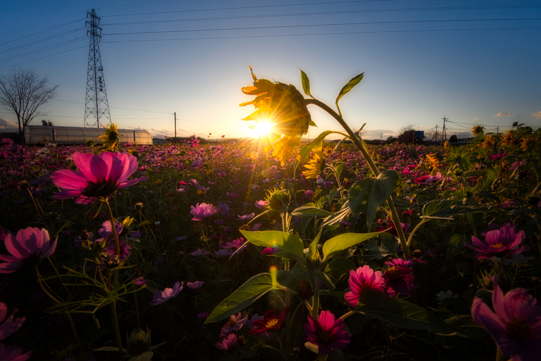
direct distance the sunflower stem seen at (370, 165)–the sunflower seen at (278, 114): 9.1 inches
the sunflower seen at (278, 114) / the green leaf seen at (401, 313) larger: the sunflower
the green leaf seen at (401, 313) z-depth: 18.6 inches
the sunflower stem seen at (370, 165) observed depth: 24.6 inches
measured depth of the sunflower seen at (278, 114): 24.0 inches
